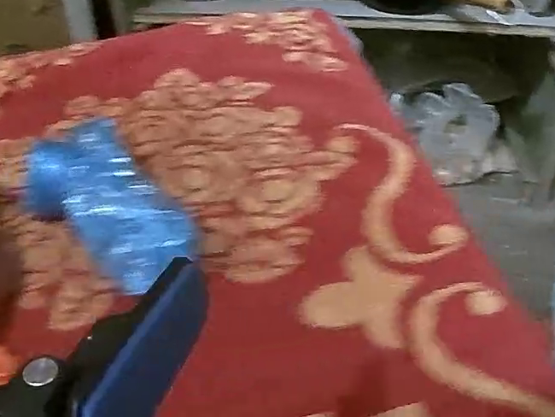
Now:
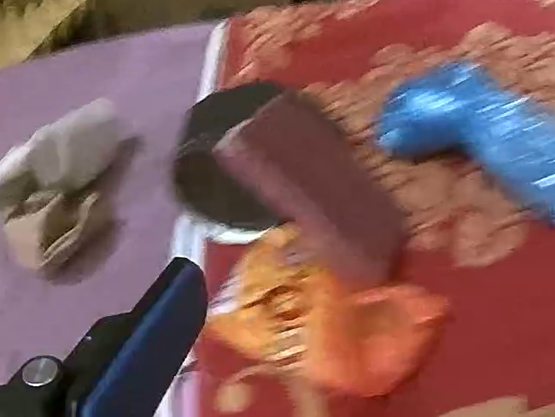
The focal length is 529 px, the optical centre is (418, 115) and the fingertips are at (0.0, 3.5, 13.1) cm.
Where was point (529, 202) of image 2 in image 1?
[109, 272]
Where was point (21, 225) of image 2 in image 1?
out of view
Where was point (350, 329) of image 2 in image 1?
out of view
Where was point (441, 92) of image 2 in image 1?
[57, 154]
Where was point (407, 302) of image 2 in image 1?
out of view
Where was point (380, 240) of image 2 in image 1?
out of view
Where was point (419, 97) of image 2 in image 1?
[40, 159]
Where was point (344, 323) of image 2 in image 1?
out of view
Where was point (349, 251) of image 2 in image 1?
out of view
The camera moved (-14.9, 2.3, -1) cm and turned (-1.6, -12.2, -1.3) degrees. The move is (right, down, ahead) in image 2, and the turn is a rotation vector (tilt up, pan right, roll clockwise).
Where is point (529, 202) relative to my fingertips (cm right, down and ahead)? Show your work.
Same point in image 1: (109, 272)
Lens distortion: too large to triangulate
Depth ≈ 24.1 cm
Right of the camera ≈ 5.2 cm
Down from the camera ≈ 4.1 cm
Offset = (right, down, depth) − fingertips = (5.2, 4.1, 24.1) − (0.0, 3.5, 13.1) = (5.2, 0.6, 11.0) cm
Between the fingers? no
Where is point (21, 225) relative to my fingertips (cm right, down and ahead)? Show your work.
Same point in image 1: out of view, so can't triangulate
Depth ≈ 20.1 cm
Right of the camera ≈ -19.4 cm
Down from the camera ≈ 5.4 cm
Offset = (right, down, depth) − fingertips = (-19.4, 5.4, 20.1) − (0.0, 3.5, 13.1) = (-19.4, 1.9, 7.0) cm
Between the fingers? no
